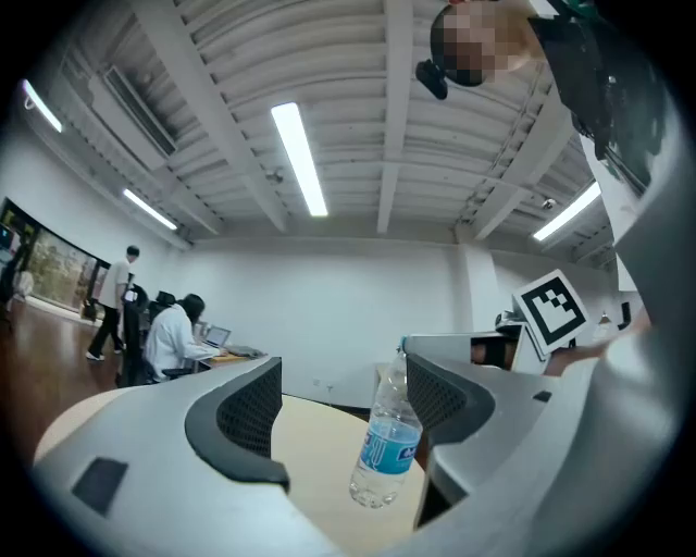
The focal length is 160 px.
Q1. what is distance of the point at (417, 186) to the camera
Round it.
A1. Around 7 ft

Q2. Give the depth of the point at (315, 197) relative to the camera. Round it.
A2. Around 5 ft

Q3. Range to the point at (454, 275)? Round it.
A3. Around 8 ft

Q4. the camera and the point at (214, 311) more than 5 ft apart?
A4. Yes

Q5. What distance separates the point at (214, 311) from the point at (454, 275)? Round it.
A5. Around 14 ft

